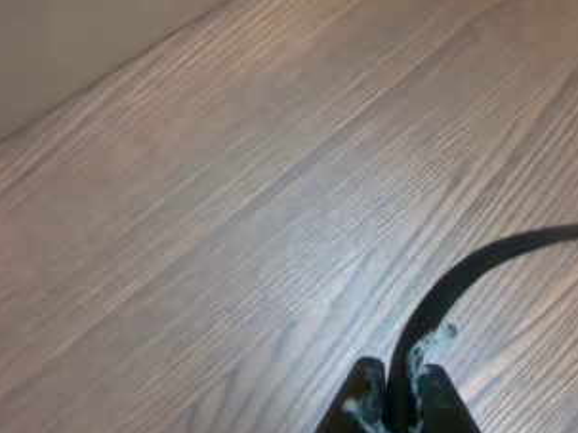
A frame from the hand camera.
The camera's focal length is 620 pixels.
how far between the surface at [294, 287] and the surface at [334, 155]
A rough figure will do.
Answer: 4 in
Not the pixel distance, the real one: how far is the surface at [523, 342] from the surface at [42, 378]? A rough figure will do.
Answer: 13 in
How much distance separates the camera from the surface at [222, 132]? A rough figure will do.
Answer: 21 in
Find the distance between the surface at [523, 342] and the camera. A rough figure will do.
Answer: 18 in
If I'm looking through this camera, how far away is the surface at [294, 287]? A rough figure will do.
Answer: 19 in
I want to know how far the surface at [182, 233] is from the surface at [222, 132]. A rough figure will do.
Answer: 4 in
